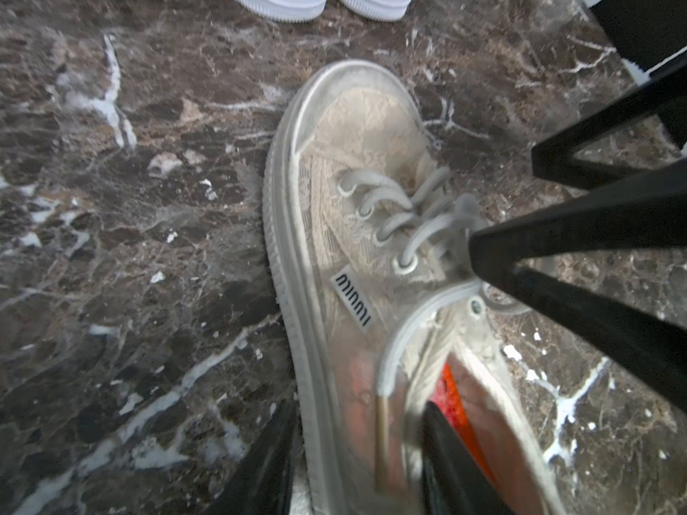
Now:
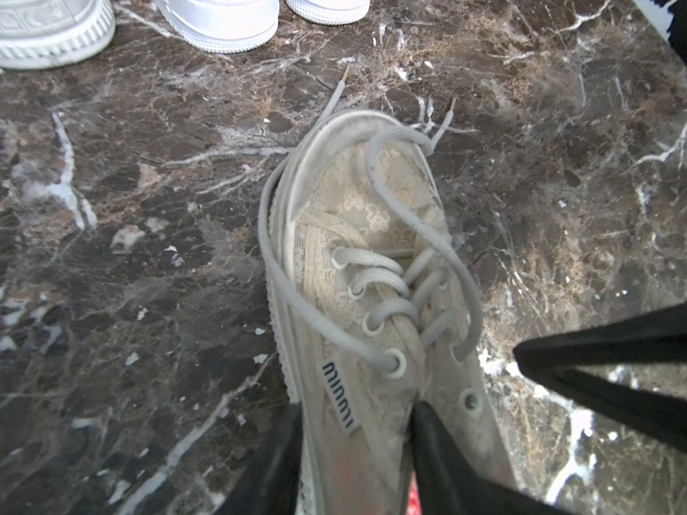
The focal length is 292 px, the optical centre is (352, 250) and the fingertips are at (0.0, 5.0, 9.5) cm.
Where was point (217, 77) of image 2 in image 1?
[264, 39]
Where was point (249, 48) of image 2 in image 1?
[296, 21]
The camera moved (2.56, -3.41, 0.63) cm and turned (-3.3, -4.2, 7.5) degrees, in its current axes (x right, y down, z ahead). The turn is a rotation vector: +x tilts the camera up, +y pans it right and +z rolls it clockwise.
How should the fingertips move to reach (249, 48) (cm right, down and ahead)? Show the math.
Same point in image 1: (296, 21)
Lens distortion: small
Corrected for the turn = (296, 21) rotated by (3.3, 4.2, -7.5) degrees = (284, 5)
Parallax in y = 5 - 48 = -43 px
Pixels from centre = 5 - 250 = -245 px
Depth = (focal length · move down - pixels from centre · move ahead) / parallax = (292 · (-3.41) - (-245) · 0.63) / (-43) = (-995.72 - (-154.35)) / (-43) = -841.37 / (-43) = 19.6 cm
Right of the camera ≈ -6.9 cm
Down from the camera ≈ -12.7 cm
From the fingertips = (right, down, depth) - fingertips = (-6.9, -12.7, 19.6) - (0.0, 5.0, 9.5) = (-6.9, -17.7, 10.1) cm
Would the fingertips close on that exact spot? no
